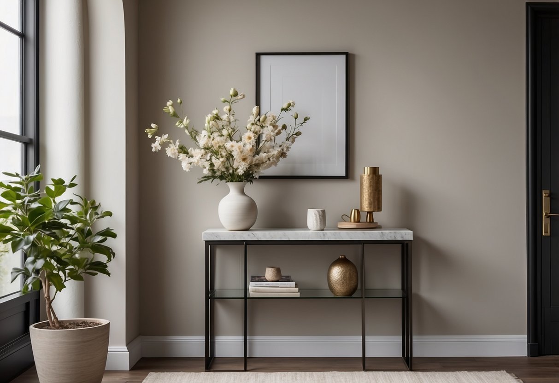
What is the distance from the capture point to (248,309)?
3.10m

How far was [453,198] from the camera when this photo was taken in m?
3.10

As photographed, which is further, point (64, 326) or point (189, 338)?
point (189, 338)

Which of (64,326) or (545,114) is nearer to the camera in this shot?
(64,326)

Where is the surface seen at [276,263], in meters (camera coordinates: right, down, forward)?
(-0.02, 0.47, 3.11)

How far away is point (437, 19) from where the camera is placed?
309 cm

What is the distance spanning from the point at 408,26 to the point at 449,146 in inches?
32.7

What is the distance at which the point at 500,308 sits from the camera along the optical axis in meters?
3.09

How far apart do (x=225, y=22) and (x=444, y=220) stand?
1953mm

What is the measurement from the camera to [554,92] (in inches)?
122

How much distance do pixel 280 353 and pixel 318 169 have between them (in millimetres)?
1232

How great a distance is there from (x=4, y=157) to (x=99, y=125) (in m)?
0.54

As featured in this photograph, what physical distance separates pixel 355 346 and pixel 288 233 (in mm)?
944

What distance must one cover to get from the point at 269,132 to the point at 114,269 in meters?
1.25

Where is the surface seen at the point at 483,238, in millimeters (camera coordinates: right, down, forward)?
(1345, 311, 3098)

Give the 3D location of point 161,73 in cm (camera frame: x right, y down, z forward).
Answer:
(-78, -78, 311)

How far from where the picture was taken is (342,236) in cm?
276

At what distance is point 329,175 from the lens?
310 centimetres

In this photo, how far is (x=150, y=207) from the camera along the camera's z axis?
3.12 metres

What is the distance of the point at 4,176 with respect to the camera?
8.34ft
